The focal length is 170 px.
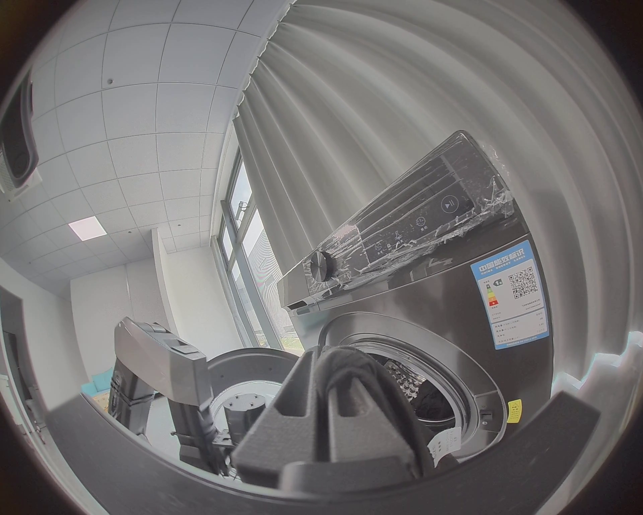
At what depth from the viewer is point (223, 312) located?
11.278 feet

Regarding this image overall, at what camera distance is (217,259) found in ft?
12.062

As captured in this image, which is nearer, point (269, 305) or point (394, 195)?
point (394, 195)

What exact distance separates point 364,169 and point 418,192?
622 mm

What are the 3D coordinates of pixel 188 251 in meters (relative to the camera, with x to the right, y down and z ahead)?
(-3.150, -0.117, 3.491)

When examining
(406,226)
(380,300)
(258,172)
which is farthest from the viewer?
(258,172)

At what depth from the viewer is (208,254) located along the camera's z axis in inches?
147.35

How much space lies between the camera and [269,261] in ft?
7.039

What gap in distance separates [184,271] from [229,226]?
180.3cm

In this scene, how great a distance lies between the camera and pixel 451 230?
0.150 m

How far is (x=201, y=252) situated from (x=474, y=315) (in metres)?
4.672

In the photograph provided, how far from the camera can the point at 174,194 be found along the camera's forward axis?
2.086 metres

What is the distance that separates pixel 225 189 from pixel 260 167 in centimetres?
188.6

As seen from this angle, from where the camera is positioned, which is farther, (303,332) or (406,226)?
(303,332)

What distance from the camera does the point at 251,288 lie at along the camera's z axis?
262.1cm

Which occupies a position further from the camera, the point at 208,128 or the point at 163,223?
the point at 163,223

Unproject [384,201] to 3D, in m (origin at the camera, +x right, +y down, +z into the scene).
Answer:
(0.084, -0.074, 0.216)

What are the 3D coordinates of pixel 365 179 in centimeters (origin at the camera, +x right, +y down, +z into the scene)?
(19.3, -33.8, 70.9)

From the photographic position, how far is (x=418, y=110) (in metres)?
0.438

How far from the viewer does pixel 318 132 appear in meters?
0.788

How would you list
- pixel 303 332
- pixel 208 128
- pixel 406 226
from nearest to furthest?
pixel 406 226 → pixel 303 332 → pixel 208 128

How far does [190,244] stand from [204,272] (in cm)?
75.8

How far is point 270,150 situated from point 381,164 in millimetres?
833
